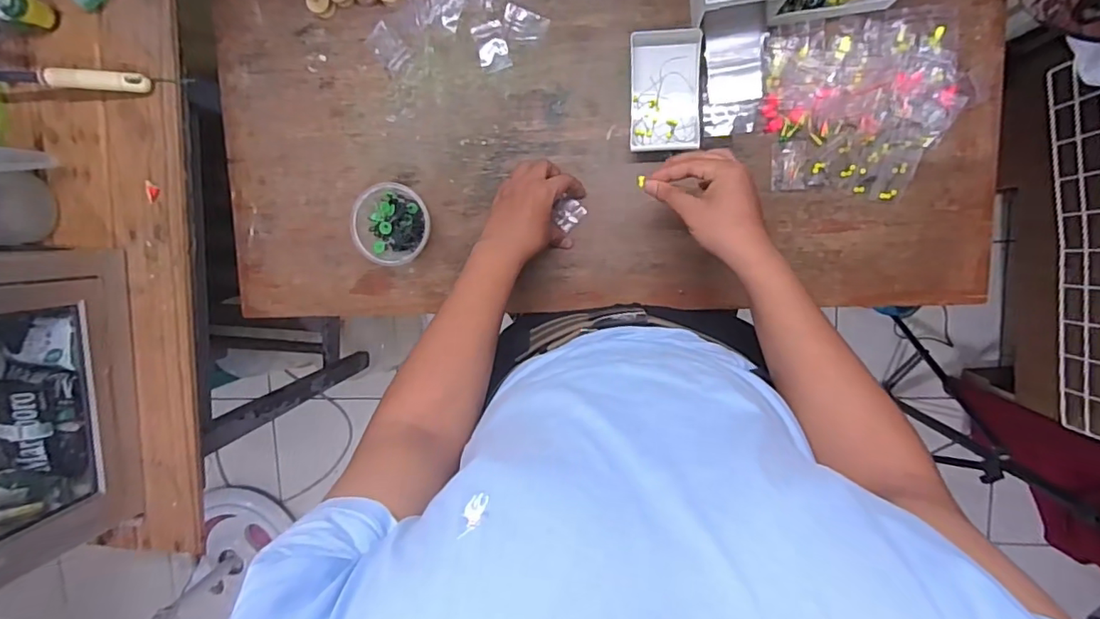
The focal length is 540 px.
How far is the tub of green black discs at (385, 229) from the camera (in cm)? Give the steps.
Opposite edges: (390, 181), (390, 266)
True size ≈ 11.1 cm
Apparent size = 266 − 181 = 85 px
Depth = focal length × true size ÷ apparent size = 540 × 11.1 ÷ 85 = 70.5 cm
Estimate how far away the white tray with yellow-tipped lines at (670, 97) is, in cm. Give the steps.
Opposite edges: (666, 29), (665, 151)
True size ≈ 15.0 cm
Apparent size = √((666 − 665)² + (151 − 29)²) = 122 px
Depth = focal length × true size ÷ apparent size = 540 × 15.0 ÷ 122 = 66.4 cm
